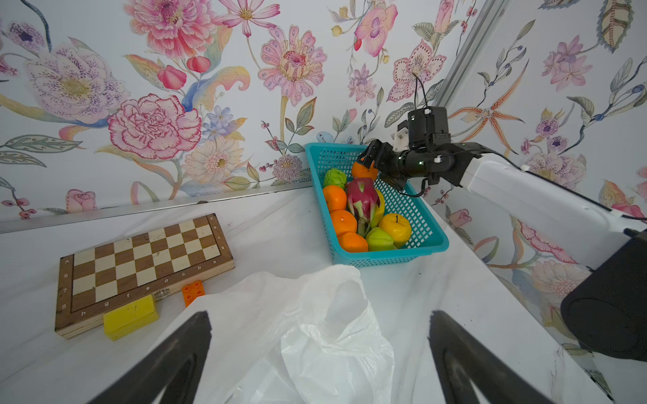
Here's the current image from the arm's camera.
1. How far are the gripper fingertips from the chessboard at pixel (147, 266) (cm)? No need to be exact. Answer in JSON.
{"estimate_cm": 42}
